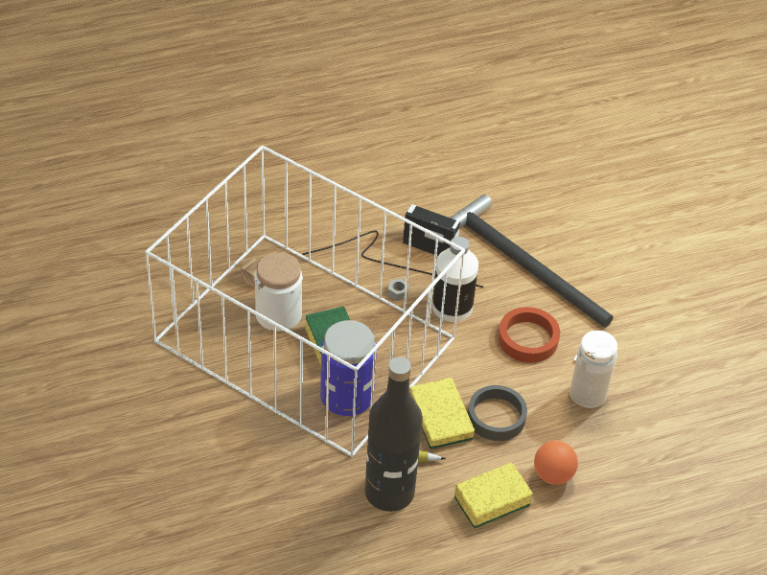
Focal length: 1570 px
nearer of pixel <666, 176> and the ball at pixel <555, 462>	ball at pixel <555, 462>
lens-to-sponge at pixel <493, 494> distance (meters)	2.33
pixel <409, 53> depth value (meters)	3.06
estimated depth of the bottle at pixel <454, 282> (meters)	2.53
